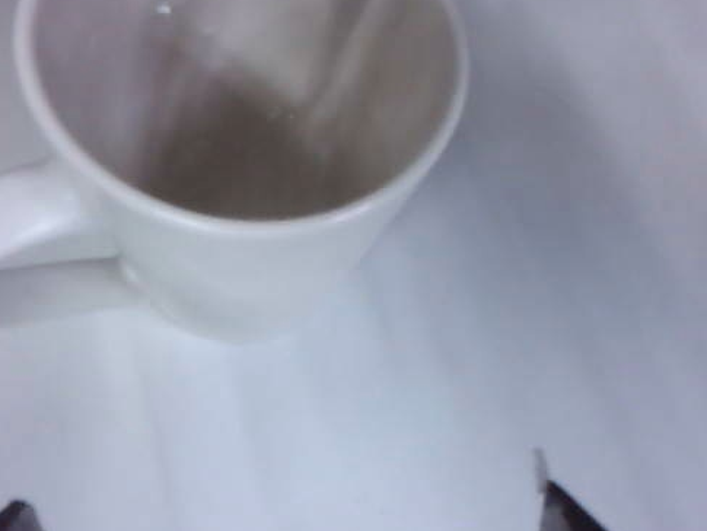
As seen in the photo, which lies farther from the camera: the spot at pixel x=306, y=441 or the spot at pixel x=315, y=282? the spot at pixel x=306, y=441
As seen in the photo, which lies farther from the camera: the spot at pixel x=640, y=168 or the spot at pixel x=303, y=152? the spot at pixel x=640, y=168
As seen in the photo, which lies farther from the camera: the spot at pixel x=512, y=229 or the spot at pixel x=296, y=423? the spot at pixel x=512, y=229
